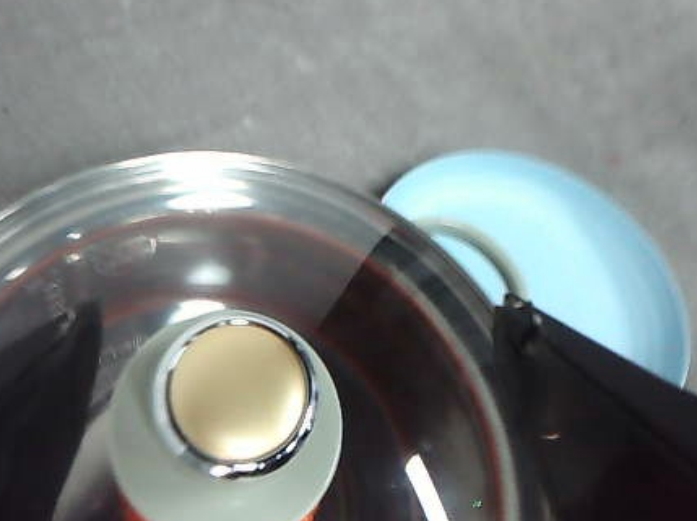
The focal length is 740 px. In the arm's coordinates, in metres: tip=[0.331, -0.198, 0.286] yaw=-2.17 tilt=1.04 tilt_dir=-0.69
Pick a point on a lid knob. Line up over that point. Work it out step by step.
Lid knob: at (236, 408)
Spot straight below the gripper: (254, 461)
Error right in the picture ≈ -0.005 m
Error up in the picture ≈ 0.013 m
Picture right, in the arm's axes = (cos(yaw), sin(yaw)) = (cos(-2.17), sin(-2.17)) = (-0.564, -0.826)
Picture up, in the arm's axes = (-sin(yaw), cos(yaw)) = (0.826, -0.564)
Move = error right × picture right + error up × picture up = -0.005 × (-0.564, -0.826) + 0.013 × (0.826, -0.564) = (0.014, -0.003) m
Target = tip + move = (0.331, -0.198) + (0.014, -0.003) = (0.345, -0.201) m
Distance to move = √(0.014² + (-0.003)²) = 0.014 m
Lined up already (within 0.02 m)? 0.014 < 0.02, so yes
